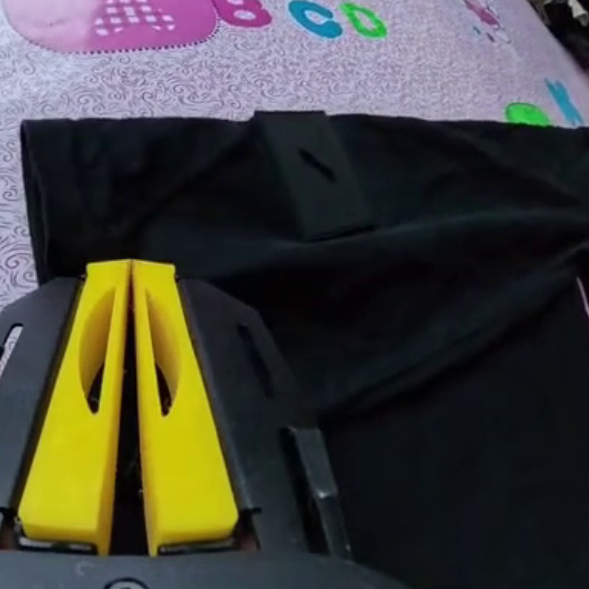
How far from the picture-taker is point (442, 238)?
27.4 cm

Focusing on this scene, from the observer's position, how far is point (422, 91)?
14.23 inches

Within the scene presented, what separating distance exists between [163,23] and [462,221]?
0.240m

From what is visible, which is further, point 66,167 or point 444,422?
point 444,422

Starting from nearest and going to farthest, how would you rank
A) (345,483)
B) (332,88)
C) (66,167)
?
1. (66,167)
2. (345,483)
3. (332,88)

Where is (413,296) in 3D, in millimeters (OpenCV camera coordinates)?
(71, 2, 260)

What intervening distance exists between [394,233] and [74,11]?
9.59 inches

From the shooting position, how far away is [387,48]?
14.10 inches

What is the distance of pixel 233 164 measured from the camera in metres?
0.224

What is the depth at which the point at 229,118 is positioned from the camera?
0.808 feet

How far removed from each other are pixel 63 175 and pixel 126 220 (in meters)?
0.035

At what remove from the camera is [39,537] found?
5.3cm

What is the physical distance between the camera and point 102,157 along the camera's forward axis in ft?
0.591

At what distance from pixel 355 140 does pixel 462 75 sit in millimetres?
230

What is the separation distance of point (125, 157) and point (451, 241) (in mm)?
206

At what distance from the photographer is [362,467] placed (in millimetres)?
225

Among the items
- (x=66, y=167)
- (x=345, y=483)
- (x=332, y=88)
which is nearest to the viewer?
(x=66, y=167)

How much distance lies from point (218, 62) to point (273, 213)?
0.117m

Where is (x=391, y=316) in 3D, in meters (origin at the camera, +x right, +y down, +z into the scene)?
(0.056, 0.013, 0.251)

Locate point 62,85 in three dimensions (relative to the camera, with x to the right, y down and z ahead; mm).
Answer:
(-123, -119, 197)

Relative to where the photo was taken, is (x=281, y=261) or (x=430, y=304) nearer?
(x=281, y=261)

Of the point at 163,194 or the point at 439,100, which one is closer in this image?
the point at 163,194

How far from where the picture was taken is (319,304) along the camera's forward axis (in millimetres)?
226
